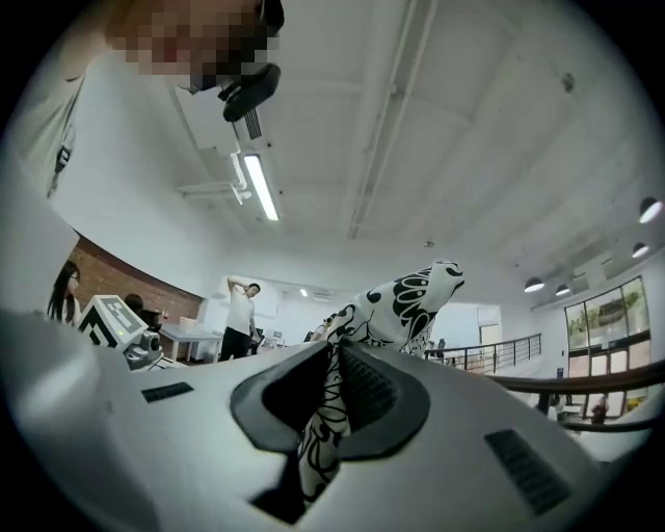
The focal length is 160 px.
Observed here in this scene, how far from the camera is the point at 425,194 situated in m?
3.027

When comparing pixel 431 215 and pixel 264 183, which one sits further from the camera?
pixel 431 215

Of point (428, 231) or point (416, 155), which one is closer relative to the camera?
point (416, 155)

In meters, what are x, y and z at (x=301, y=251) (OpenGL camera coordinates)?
(-0.766, 0.310, -3.653)

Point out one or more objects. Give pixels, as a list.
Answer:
- printed fabric [323, 436]
- cushion [405, 296]

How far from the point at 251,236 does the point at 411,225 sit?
379.9cm

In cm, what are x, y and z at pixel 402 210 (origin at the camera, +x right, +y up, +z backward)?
(152.1, 121.7, -322.7)

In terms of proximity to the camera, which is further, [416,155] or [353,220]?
[353,220]

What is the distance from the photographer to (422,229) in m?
3.105

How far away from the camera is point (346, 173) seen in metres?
2.578

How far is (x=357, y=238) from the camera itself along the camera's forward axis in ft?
11.662

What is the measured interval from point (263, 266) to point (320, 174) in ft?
8.274

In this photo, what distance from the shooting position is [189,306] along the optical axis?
234.6 centimetres

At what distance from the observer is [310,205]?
3.409 metres

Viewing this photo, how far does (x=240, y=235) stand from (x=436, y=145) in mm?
4411

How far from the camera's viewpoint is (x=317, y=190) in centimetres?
299.1

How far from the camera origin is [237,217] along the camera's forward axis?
10.545 feet

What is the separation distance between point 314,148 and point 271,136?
67.2 centimetres
